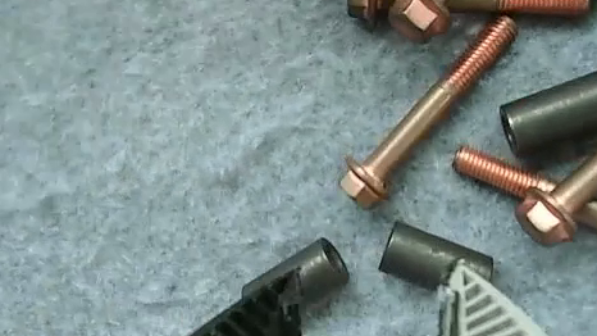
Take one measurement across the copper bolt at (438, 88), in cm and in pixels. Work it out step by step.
Real span ≈ 7.1 cm
Edge pixels: (351, 196), (492, 22)
Span in pixels = √((492 − 351)² + (196 − 22)²) = 224 px
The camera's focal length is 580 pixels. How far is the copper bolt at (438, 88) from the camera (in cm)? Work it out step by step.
Distance = focal length × real span ÷ span in pixels = 580 × 7.1 ÷ 224 = 18.4 cm
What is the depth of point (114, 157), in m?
0.21
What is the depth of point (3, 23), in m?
0.22
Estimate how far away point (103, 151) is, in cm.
21.5
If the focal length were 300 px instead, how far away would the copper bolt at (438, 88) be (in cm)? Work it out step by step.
Distance = focal length × real span ÷ span in pixels = 300 × 7.1 ÷ 224 = 9.5 cm
